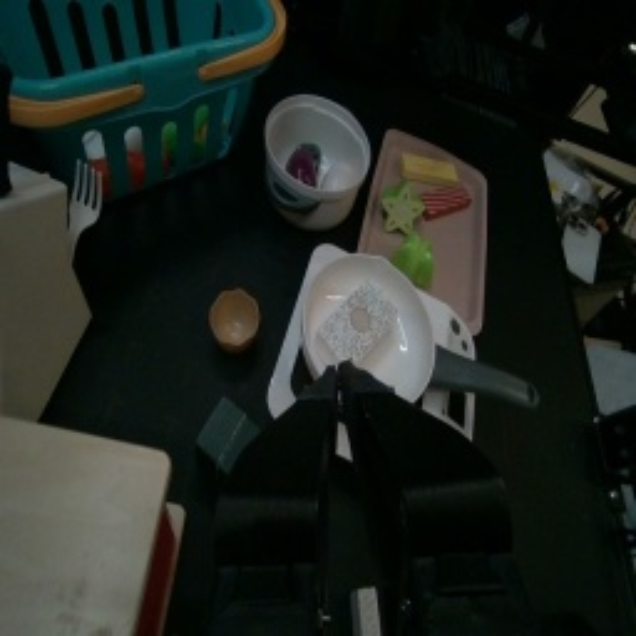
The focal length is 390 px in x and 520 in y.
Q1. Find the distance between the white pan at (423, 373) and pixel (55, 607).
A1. Pixel (55, 607) lies at a distance from the white pan at (423, 373) of about 25.9 cm.

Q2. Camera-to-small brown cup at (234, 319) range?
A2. The camera is separated from the small brown cup at (234, 319) by 36.1 cm.

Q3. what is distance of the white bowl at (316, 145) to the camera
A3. Seen from the camera, the white bowl at (316, 145) lies at a depth of 47.8 cm.

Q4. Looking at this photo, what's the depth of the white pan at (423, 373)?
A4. From the look of it, the white pan at (423, 373) is 32.0 cm from the camera.

